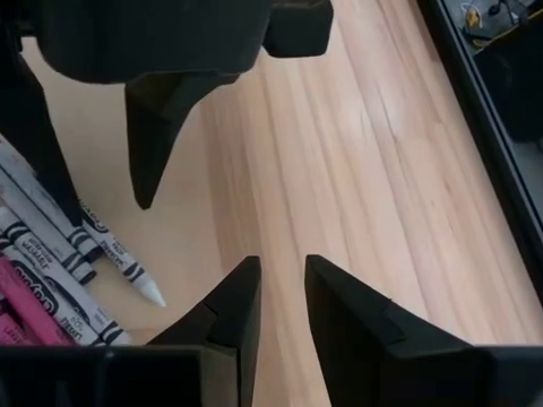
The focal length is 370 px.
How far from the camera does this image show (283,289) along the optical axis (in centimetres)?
20.8

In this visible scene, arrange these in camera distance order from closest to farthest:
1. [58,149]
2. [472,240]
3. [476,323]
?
[58,149] < [476,323] < [472,240]

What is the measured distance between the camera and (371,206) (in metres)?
0.265

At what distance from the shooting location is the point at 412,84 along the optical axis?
0.351 meters

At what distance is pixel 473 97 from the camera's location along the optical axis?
36.2cm

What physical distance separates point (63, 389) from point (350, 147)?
0.264 m

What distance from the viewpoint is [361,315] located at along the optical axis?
69 millimetres

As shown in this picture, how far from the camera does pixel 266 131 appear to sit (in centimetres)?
24.7

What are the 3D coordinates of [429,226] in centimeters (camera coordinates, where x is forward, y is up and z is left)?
(28.4, -1.8, -12.0)

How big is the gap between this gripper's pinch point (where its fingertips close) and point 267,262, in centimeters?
10.2

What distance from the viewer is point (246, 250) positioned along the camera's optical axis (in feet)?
0.677

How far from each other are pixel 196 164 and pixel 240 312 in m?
0.154

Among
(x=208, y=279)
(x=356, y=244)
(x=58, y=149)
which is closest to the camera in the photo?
(x=58, y=149)

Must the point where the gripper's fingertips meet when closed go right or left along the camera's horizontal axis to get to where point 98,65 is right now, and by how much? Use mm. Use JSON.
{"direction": "left", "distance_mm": 37}

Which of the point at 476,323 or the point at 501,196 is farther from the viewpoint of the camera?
the point at 501,196

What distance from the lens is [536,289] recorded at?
1.028ft

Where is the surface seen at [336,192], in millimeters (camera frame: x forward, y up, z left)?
(254, 7, -44)

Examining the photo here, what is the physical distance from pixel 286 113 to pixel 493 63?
2.175 metres

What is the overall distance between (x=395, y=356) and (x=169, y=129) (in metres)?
0.124

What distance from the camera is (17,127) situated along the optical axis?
0.377ft

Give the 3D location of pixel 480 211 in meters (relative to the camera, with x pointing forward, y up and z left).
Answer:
(0.322, -0.007, -0.178)

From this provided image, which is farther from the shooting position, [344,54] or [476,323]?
[344,54]

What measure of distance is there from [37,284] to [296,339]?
0.130 m

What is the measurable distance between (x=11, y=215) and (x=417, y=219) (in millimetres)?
258

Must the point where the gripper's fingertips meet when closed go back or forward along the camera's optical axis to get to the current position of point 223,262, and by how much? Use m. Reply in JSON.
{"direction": "forward", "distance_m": 0.088}

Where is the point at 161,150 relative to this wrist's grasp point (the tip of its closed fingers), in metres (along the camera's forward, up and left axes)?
(0.046, 0.042, 0.052)

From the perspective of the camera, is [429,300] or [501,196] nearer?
[429,300]
